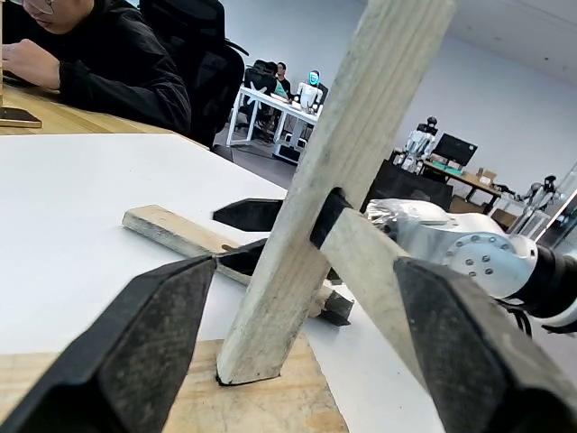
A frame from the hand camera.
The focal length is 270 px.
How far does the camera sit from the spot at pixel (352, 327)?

0.284 meters, roughly.

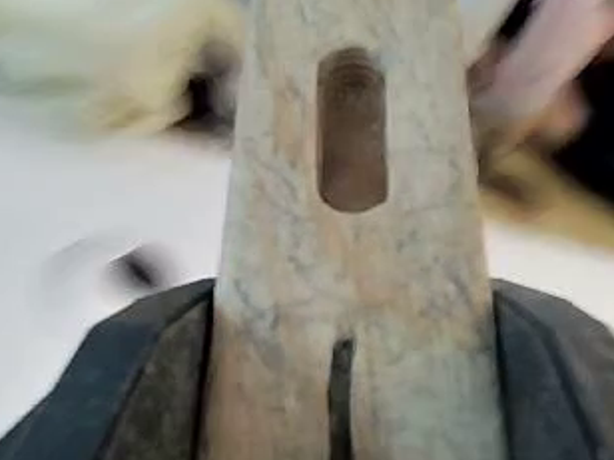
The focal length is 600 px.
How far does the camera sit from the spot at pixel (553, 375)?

0.066 meters, roughly.

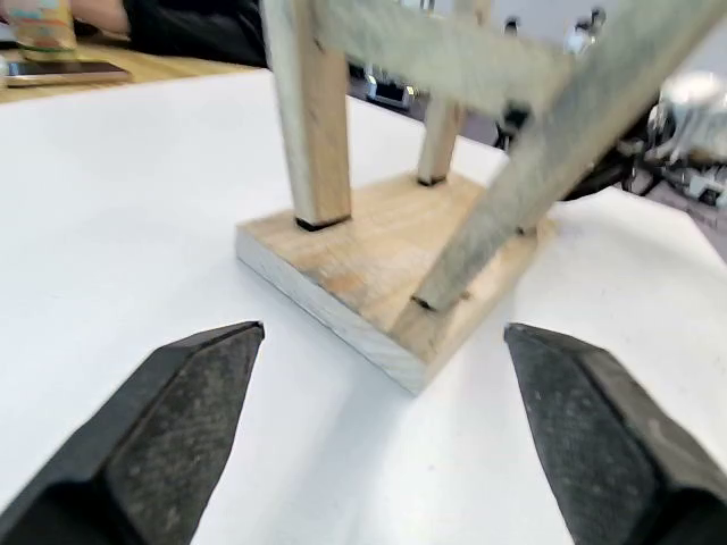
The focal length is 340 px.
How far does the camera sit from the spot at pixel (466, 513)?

0.135 meters, roughly.

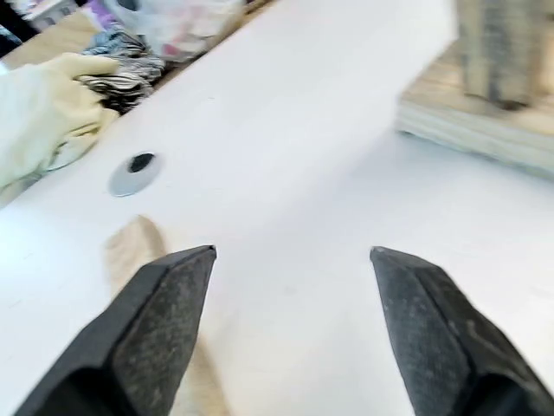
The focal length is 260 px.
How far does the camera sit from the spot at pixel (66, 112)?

0.313 meters, roughly.

